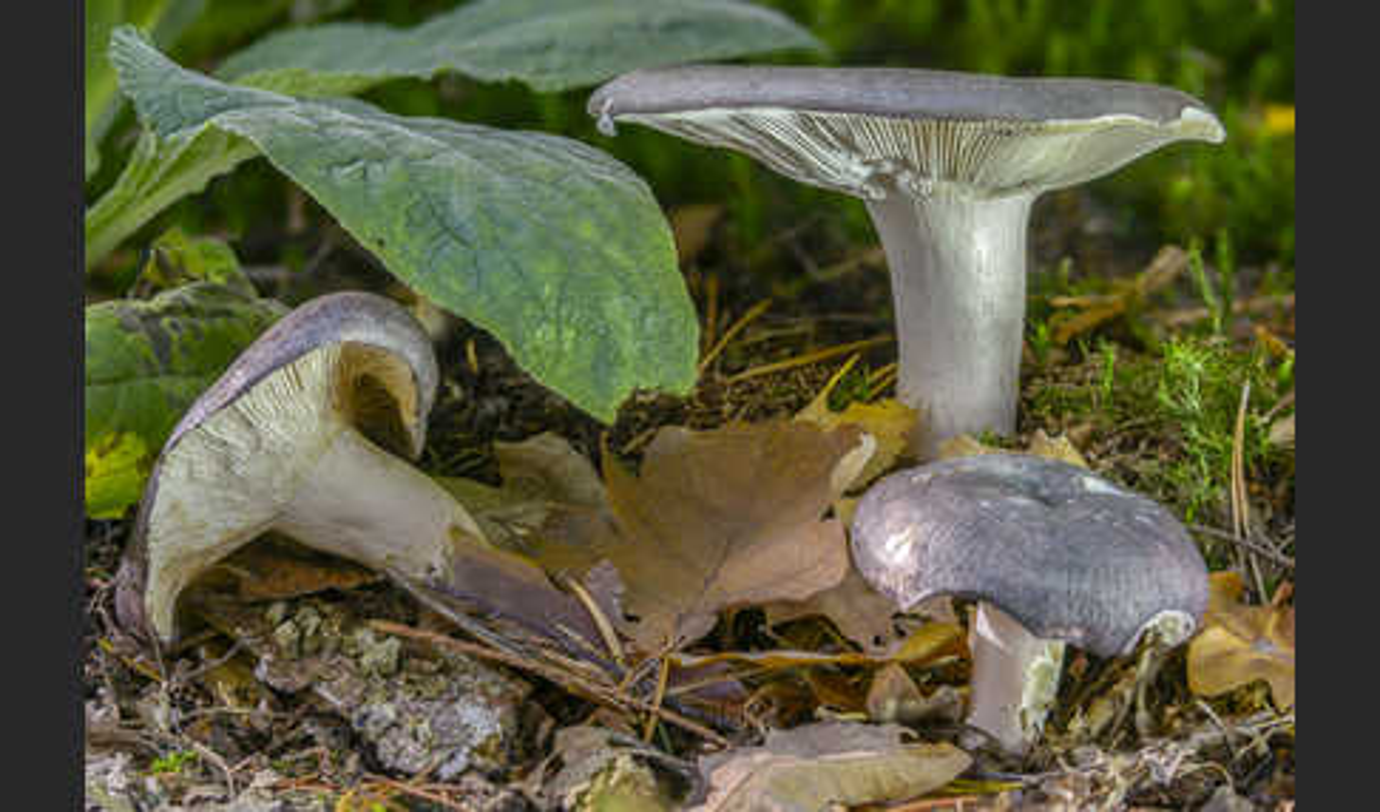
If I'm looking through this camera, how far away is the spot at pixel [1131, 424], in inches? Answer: 14.6
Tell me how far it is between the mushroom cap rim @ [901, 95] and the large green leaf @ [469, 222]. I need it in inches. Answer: 2.8
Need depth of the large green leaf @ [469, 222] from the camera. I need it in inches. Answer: 12.7
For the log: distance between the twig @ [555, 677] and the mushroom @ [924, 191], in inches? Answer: 4.1
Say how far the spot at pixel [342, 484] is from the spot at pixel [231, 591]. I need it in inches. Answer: 1.1
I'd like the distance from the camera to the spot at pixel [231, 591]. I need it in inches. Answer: 13.8
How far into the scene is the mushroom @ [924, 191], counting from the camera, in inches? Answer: 13.9
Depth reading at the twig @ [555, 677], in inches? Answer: 12.7
